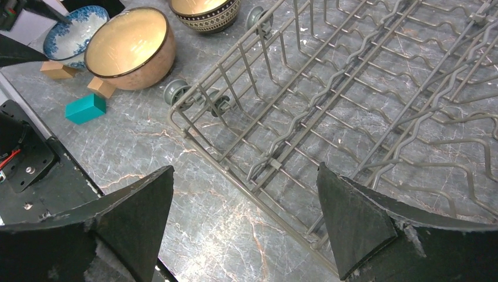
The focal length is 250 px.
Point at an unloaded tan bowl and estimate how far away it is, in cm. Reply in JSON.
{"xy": [130, 52], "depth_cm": 39.6}
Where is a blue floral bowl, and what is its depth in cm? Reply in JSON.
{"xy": [68, 37], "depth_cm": 43.4}
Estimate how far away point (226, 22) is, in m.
0.371
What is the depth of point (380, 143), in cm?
26.3
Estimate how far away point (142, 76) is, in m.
0.340
